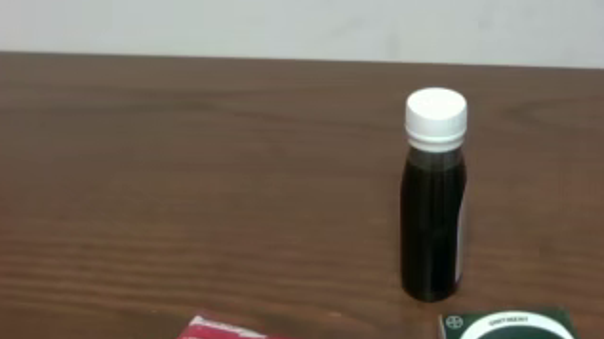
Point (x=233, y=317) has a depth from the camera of 347 millimetres.
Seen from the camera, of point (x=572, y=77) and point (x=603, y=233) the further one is point (x=572, y=77).
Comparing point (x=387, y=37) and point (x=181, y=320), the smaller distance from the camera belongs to point (x=181, y=320).
